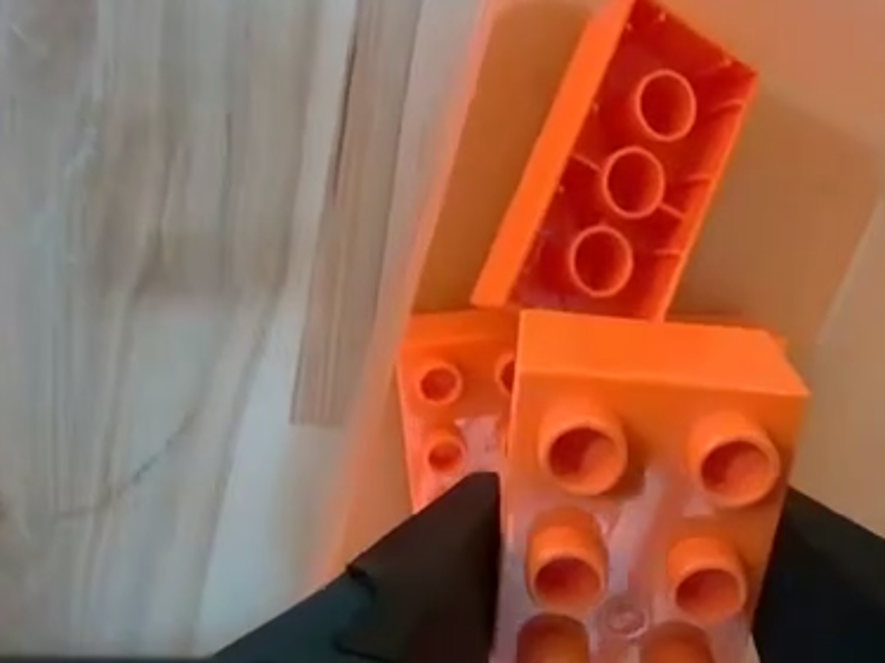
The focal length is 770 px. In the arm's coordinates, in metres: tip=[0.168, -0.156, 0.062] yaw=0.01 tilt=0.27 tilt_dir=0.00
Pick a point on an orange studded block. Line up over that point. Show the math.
Orange studded block: pixel (591, 246)
Spot straight below the gripper: (628, 512)
Gap right in the image ≈ 0.009 m (measured in the arm's xy plane; from this camera angle, the point appears left of the landing spot)
Gap up in the image ≈ 0.029 m
Image right, in the arm's axes = (cos(yaw), sin(yaw)) = (cos(0.01), sin(0.01)) = (1.000, 0.010)
Image up, in the arm's axes = (-sin(yaw), cos(yaw)) = (-0.010, 1.000)
Move = gap right · image right + gap up · image up = 0.009 · (1.000, 0.010) + 0.029 · (-0.010, 1.000) = (0.009, 0.029) m
Target = tip + move = (0.168, -0.156) + (0.009, 0.029) = (0.177, -0.127) m
Distance to move = √(0.009² + 0.029²) = 0.030 m
Lined up to begin with (within 0.02 m)? 0.030 ≥ 0.02, so no
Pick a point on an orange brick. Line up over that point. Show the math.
Orange brick: pixel (454, 371)
Spot straight below the gripper: (628, 512)
Gap right in the image ≈ -0.018 m
Gap up in the image ≈ 0.005 m
Image right, in the arm's axes = (cos(yaw), sin(yaw)) = (cos(0.01), sin(0.01)) = (1.000, 0.010)
Image up, in the arm's axes = (-sin(yaw), cos(yaw)) = (-0.010, 1.000)
Move = gap right · image right + gap up · image up = -0.018 · (1.000, 0.010) + 0.005 · (-0.010, 1.000) = (-0.018, 0.005) m
Target = tip + move = (0.168, -0.156) + (-0.018, 0.005) = (0.150, -0.151) m
Distance to move = √((-0.018)² + 0.005²) = 0.019 m
Lined up to begin with (within 0.02 m)? 0.019 < 0.02, so yes
